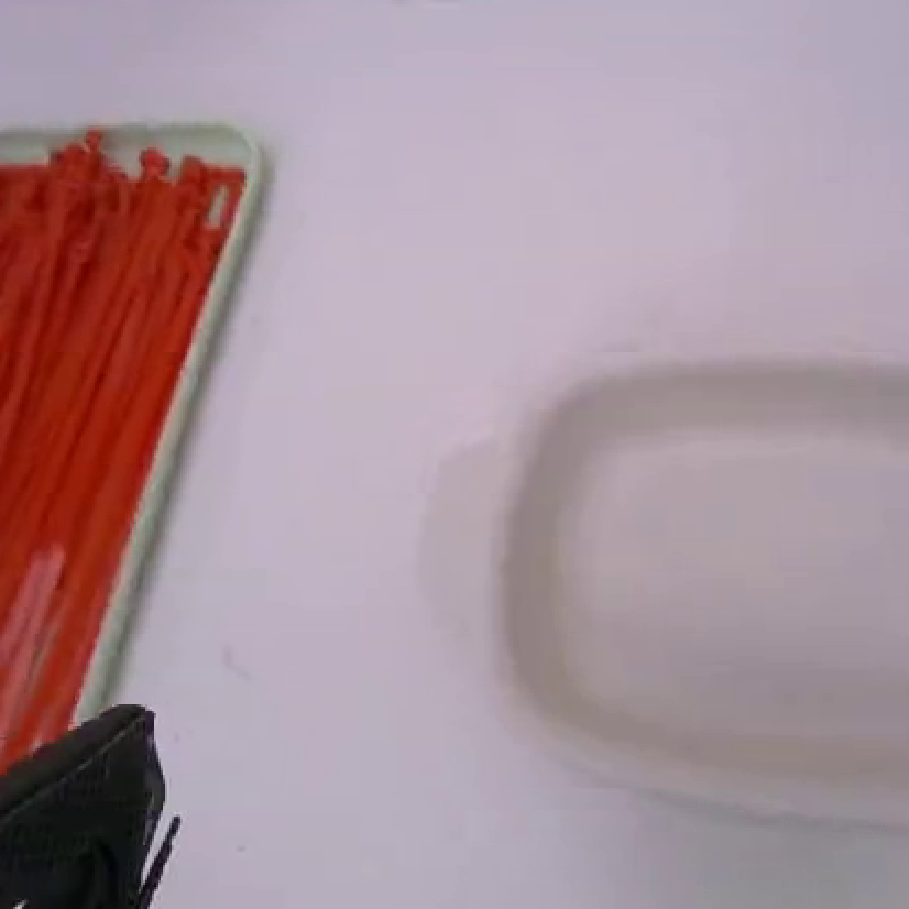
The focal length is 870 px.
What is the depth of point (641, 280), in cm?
36.2
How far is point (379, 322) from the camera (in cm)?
37.6
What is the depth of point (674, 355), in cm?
30.4
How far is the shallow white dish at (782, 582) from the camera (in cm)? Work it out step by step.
Physical size ≈ 14.4 cm
Edge pixels: (806, 364), (806, 813)
Size in pixels = 813 − 364 = 449 px
Distance = focal length × physical size / size in pixels = 870 × 14.4 / 449 = 27.9 cm
